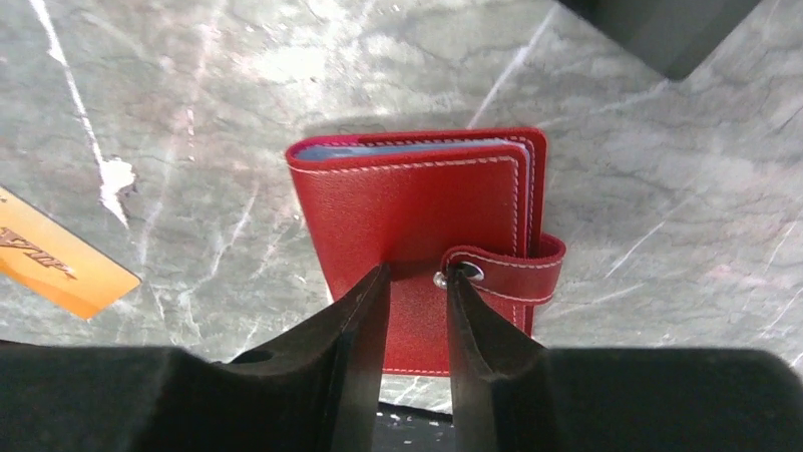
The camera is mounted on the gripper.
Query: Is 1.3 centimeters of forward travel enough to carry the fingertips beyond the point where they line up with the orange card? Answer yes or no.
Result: no
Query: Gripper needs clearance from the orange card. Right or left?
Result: right
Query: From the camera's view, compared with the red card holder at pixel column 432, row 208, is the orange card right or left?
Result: left
